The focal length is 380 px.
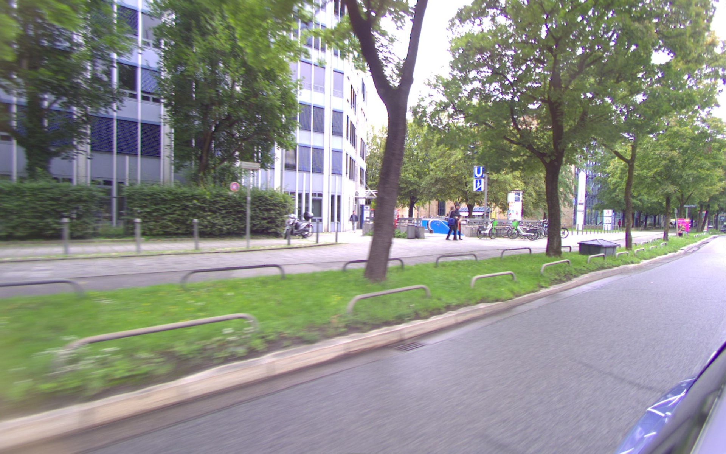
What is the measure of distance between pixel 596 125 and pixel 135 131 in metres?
23.0

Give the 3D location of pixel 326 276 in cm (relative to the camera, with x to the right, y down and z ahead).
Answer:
(-65, 106, 772)

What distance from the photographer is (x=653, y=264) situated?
47.2ft

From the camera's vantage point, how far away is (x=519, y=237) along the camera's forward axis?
2273 cm

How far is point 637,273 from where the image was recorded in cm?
1137

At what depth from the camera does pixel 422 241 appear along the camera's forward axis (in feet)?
55.9

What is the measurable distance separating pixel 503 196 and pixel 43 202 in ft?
126

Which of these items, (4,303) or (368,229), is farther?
(368,229)

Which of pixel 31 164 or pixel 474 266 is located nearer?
pixel 474 266

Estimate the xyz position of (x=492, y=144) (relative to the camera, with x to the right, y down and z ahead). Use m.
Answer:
(4.87, -2.72, 13.55)

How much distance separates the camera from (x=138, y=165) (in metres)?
22.0

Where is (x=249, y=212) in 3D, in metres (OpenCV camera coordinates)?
(-4.92, -0.44, 16.98)

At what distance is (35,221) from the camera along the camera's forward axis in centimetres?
1266

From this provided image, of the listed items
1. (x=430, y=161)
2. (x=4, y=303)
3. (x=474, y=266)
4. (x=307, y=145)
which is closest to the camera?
(x=4, y=303)

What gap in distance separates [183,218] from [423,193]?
3751 centimetres

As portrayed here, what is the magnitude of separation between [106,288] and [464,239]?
52.3ft

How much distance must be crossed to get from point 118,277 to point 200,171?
12.2 m

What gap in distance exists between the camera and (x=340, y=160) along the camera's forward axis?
3065cm

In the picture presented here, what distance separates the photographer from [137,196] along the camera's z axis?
14457 mm

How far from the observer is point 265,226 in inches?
710

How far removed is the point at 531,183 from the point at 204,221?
40.0 meters

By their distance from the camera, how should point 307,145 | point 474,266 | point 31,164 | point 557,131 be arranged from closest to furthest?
point 474,266
point 557,131
point 31,164
point 307,145

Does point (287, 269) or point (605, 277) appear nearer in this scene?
point (287, 269)
